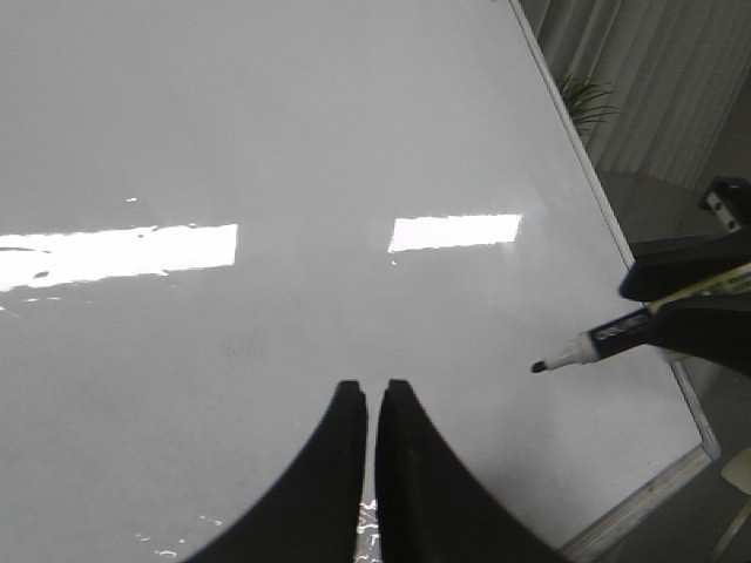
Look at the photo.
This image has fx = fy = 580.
On which side, left or right, of the fingers is the whiteboard near (217, 164)?
Answer: left
Using the camera on my hand, how far up or down is the whiteboard near (217, 164) from where I point in cm? A rough figure will do. Positive means up.
Answer: 1
How far ahead along the tool axis is the whiteboard near (217, 164) from the TCP in cm? A rough figure will do.
Answer: 22
